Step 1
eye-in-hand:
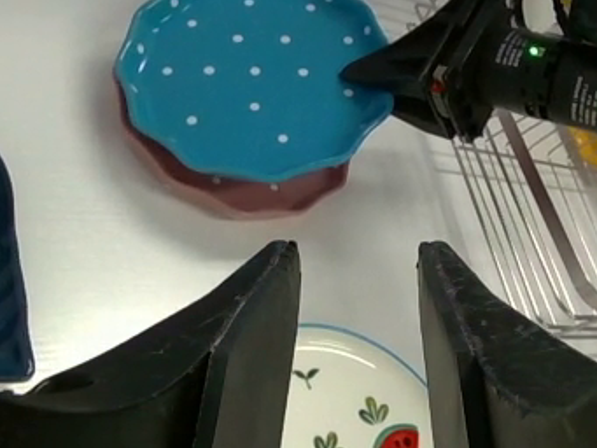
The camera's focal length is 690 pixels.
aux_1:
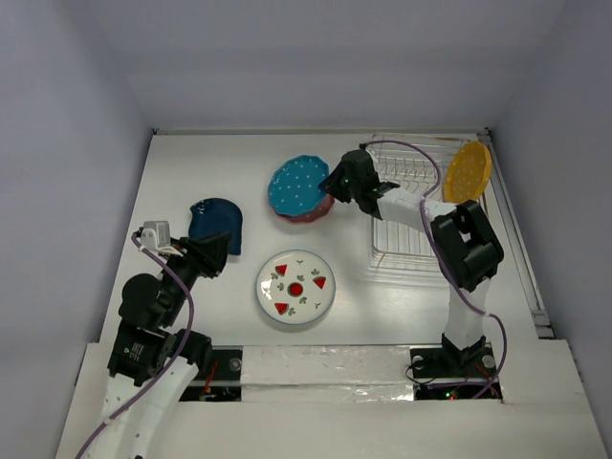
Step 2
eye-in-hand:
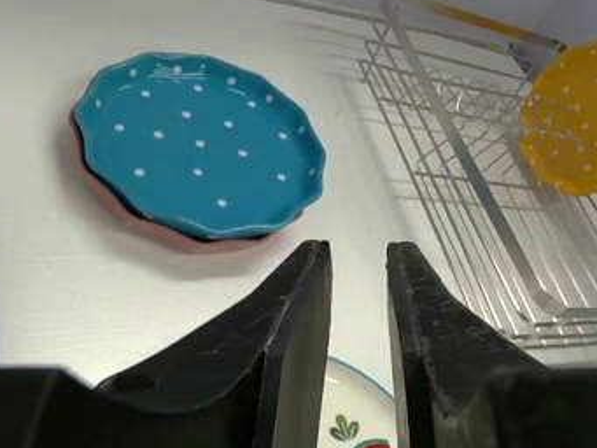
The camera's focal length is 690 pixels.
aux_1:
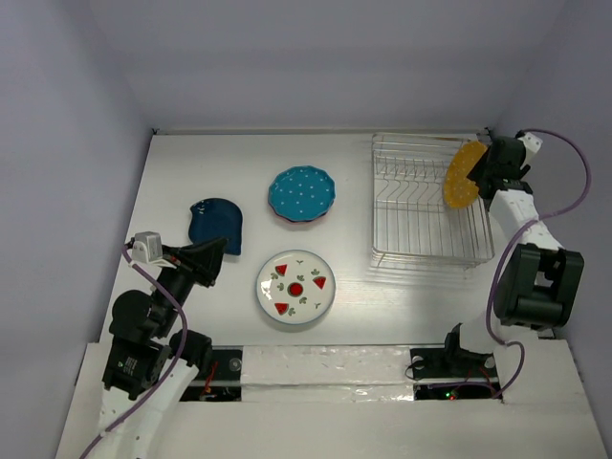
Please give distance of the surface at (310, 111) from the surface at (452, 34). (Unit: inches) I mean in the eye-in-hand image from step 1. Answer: 4.5 in
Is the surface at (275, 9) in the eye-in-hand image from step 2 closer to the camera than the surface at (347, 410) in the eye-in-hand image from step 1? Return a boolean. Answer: false
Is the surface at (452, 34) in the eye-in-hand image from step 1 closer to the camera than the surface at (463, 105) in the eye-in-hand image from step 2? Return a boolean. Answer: true
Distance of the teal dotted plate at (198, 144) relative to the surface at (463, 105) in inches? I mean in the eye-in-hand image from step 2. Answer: 16.5 in
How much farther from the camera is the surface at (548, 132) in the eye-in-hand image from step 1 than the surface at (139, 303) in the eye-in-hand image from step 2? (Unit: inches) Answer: 11.8 in
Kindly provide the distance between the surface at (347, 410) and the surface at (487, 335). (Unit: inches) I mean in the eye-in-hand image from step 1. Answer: 14.7 in
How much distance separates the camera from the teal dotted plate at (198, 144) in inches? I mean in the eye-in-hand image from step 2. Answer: 22.1 in
